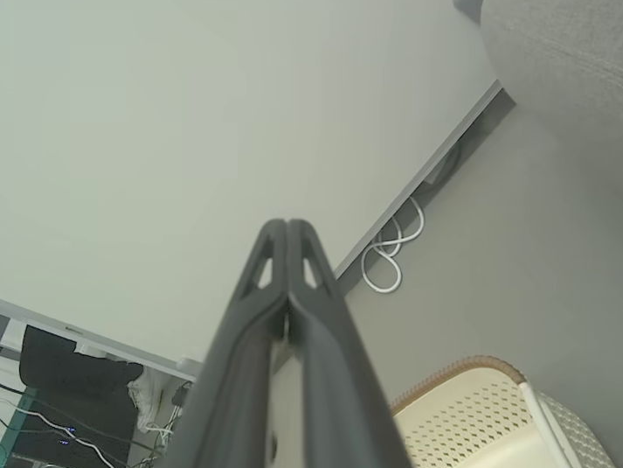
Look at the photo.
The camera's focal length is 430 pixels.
**Question:** how much behind the surface at (32, 129) is the surface at (17, 247)
Answer in a sentence.
**Answer:** That's about 12.1 centimetres.

**Question:** Give me the depth of the surface at (31, 237). Answer in a sentence.
**Answer:** I'd estimate 78.6 centimetres.

**Question:** Tell me the distance between the camera and the surface at (395, 242). Tell me briefly.
**Answer:** 91.7 centimetres.

**Question:** What's the depth of the surface at (238, 104) in this frame? Answer in a sentence.
**Answer:** It's 70.1 centimetres away.

**Question:** Give me the range from the camera to the surface at (113, 191). Tell me briefly.
**Answer:** Estimated at 75.6 centimetres.

**Question:** Depth to the surface at (571, 230), please. Tell me briefly.
**Answer:** Estimated at 60.5 centimetres.

